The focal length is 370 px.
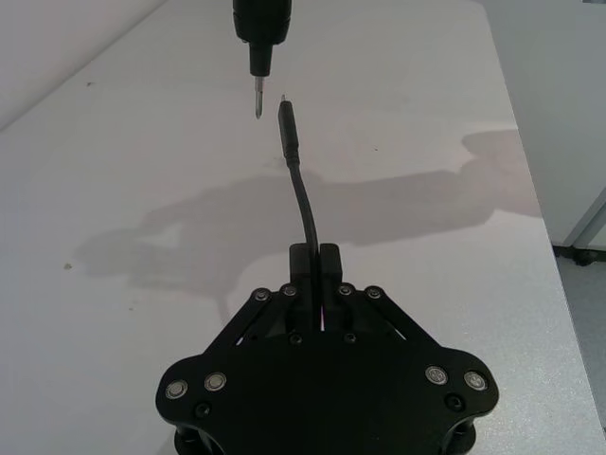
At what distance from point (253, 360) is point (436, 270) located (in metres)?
0.22

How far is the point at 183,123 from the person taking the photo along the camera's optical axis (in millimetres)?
431

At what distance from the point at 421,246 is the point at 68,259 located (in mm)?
300

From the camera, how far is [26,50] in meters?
0.49

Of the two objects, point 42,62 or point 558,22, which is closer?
point 42,62

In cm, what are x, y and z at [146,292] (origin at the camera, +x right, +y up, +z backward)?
(-12.3, -5.0, -29.3)

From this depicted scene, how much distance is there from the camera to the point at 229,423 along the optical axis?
94mm

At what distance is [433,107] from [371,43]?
0.571ft

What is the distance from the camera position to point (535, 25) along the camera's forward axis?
0.81 m

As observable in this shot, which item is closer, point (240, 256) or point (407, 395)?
point (407, 395)

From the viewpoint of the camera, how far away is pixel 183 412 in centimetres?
9.7

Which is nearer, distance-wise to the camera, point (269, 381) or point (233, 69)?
point (269, 381)

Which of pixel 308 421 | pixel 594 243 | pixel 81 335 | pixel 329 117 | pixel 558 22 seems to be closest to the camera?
pixel 308 421

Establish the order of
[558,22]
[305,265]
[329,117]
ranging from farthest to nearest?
[558,22] → [329,117] → [305,265]

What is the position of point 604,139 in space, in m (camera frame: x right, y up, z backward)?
(0.782, 0.231, -0.953)

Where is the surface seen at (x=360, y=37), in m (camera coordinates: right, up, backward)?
(0.087, 0.287, -0.554)

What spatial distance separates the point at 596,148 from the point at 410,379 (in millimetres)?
1176

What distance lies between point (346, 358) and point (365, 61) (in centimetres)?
48.6

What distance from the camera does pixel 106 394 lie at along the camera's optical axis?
24.5cm

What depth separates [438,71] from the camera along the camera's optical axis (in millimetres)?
489

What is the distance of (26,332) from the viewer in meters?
0.27

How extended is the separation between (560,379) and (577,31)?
0.88m

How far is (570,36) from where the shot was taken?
81.0 centimetres
